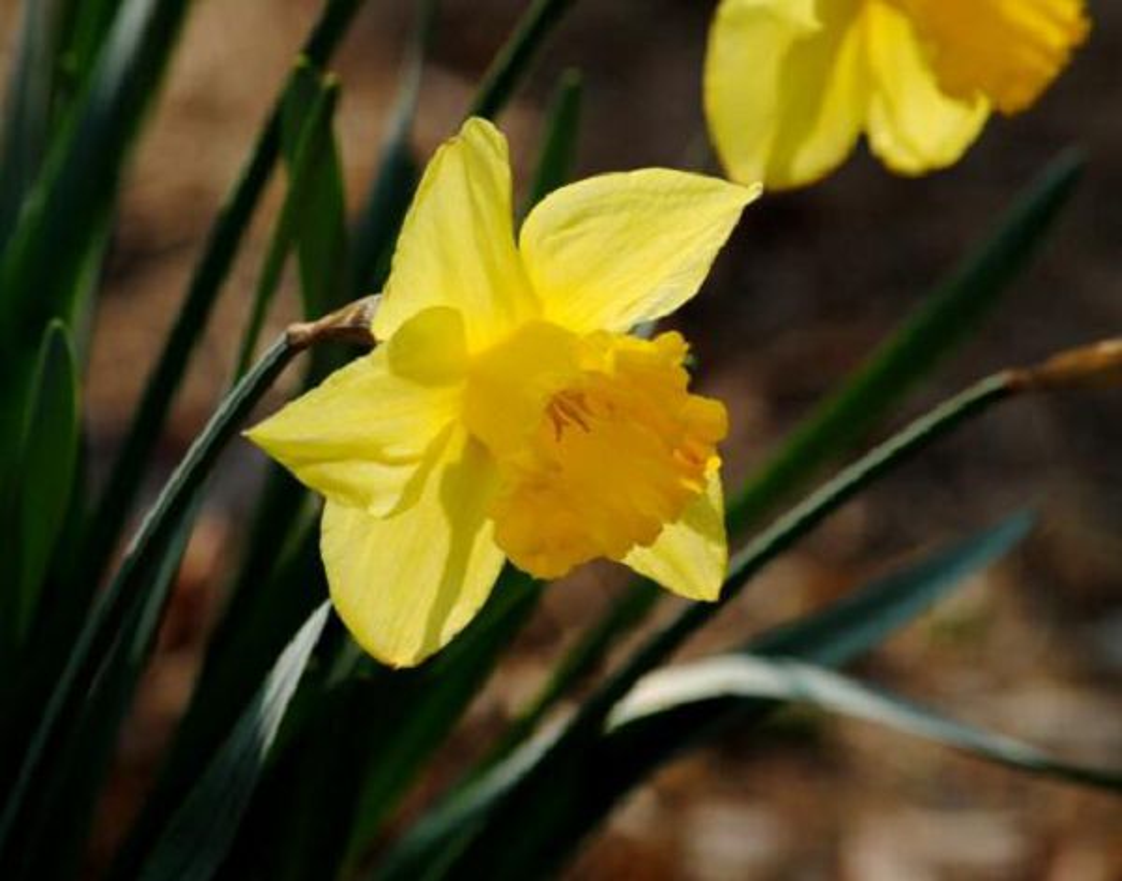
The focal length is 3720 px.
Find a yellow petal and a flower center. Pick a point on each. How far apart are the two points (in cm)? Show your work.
Yellow petal: pixel (627, 245), depth ≈ 55.4 cm
Flower center: pixel (589, 442), depth ≈ 55.0 cm
Offset in the image plane ≈ 3.0 cm
Depth offset = 55.4 - 55.0 = 0.4 cm
Distance = sqrt(offset in the image plane^2 + depth offset^2) = sqrt(3.0^2 + 0.4^2) = 3.0 cm
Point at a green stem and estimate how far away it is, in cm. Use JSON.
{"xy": [793, 534], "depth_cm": 63.5}
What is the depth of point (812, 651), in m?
0.73
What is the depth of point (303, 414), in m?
0.53
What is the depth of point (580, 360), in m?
0.55
